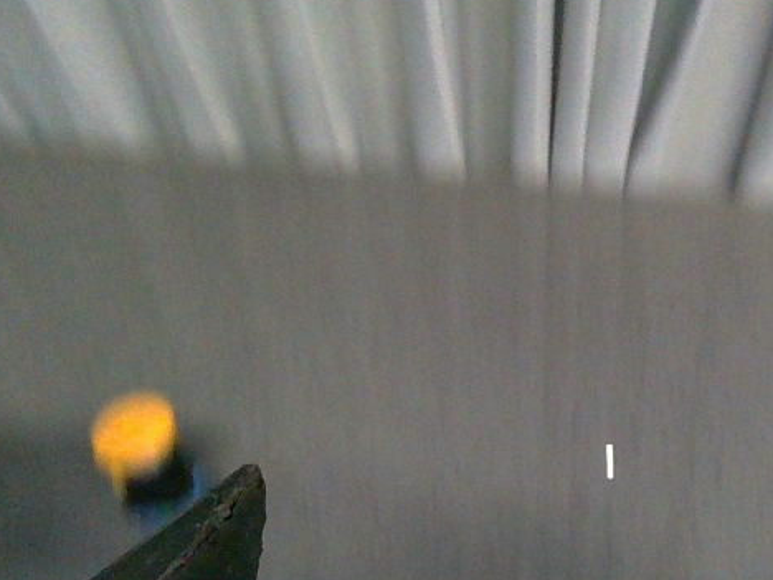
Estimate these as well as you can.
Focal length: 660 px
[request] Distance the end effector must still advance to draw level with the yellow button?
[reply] 17.4cm
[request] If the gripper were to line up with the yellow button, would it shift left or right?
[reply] left
